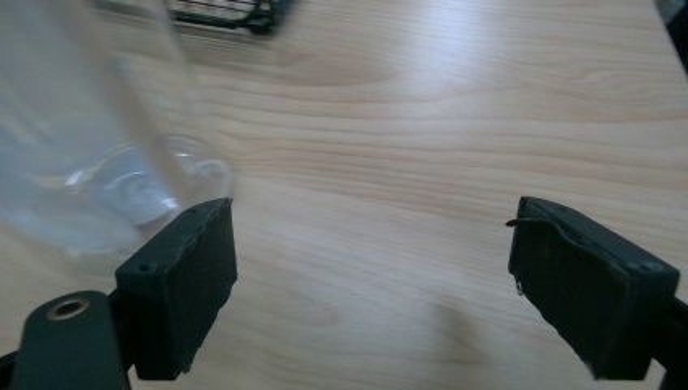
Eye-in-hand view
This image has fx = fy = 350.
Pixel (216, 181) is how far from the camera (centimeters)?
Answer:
Looks like 14.6 centimeters.
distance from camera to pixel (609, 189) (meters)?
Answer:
Estimated at 0.148 meters.
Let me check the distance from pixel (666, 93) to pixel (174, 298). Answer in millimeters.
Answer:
239 millimeters or so.
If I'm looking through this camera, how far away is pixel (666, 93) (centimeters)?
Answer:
Depth: 18.0 centimeters.
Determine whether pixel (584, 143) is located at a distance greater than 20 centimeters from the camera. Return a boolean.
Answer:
False
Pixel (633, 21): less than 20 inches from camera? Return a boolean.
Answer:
True
